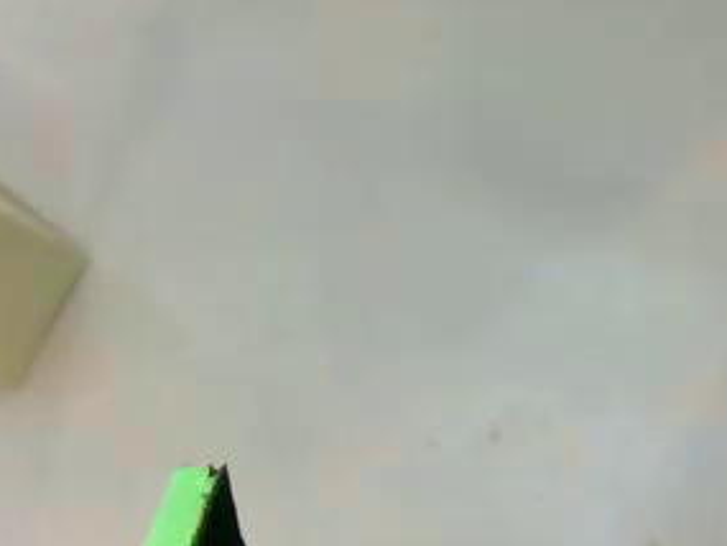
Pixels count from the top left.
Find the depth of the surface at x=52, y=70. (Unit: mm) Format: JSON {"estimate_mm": 530}
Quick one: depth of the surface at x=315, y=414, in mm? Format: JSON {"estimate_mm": 402}
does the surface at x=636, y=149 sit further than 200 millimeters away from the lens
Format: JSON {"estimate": true}
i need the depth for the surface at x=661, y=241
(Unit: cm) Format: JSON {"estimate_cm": 37.2}
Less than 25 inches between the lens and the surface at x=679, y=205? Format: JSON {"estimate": true}
